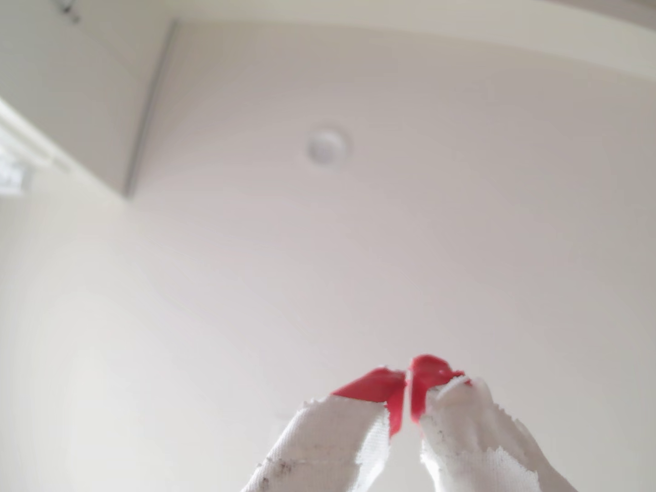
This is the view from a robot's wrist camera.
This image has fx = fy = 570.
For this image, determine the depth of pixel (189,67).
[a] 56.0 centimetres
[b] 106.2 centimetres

b

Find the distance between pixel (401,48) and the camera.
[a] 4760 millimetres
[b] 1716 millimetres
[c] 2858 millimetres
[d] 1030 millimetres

d

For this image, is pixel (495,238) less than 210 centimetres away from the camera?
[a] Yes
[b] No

a

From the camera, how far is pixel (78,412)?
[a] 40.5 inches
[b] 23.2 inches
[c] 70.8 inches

a

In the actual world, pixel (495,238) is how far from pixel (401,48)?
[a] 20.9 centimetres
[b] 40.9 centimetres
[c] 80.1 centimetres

b

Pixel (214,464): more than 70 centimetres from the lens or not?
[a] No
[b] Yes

b

